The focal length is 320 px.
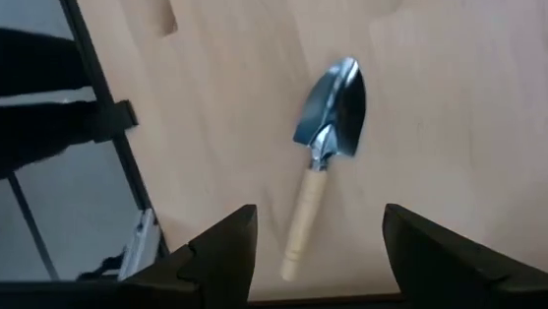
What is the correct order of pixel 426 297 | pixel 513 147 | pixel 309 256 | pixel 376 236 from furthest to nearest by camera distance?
pixel 309 256 → pixel 376 236 → pixel 513 147 → pixel 426 297

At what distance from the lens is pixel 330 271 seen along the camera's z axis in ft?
0.880

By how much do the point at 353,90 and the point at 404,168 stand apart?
0.221 ft

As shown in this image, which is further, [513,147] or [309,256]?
[309,256]

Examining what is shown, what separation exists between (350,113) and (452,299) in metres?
0.171

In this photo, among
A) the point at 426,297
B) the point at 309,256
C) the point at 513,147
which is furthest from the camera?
the point at 309,256

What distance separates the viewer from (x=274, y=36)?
0.786 ft

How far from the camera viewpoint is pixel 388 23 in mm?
208

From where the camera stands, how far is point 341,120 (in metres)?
0.227

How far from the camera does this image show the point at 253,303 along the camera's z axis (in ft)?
1.004

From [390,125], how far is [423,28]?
66mm

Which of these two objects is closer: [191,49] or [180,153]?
[191,49]

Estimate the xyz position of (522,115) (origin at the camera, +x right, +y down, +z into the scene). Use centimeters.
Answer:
(15.5, -2.4, 19.0)

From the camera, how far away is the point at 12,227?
1.510 metres

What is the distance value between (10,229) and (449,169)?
1910 mm

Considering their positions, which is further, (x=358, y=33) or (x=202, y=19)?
(x=202, y=19)

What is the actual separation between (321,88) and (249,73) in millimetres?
61

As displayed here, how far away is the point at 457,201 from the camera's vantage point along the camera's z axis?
0.709 ft

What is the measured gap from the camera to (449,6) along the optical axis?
0.193m

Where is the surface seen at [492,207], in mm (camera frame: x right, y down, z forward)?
(149, 36, 208)

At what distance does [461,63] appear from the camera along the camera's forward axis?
7.75 inches

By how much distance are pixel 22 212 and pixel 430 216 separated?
5.773 feet

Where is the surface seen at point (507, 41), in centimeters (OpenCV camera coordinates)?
(14.0, -6.8, 18.5)
